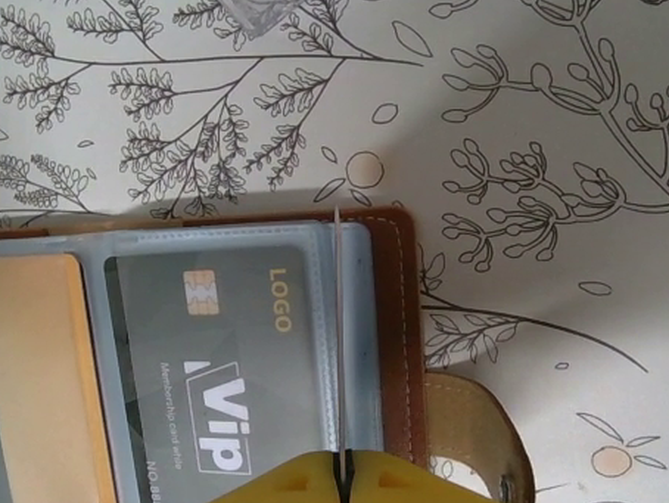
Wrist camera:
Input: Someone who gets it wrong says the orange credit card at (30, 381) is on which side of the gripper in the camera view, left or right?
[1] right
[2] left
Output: 1
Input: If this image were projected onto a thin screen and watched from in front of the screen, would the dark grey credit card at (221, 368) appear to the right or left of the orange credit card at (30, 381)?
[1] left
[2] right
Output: 2
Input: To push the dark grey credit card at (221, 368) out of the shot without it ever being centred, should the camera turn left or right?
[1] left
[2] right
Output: 2
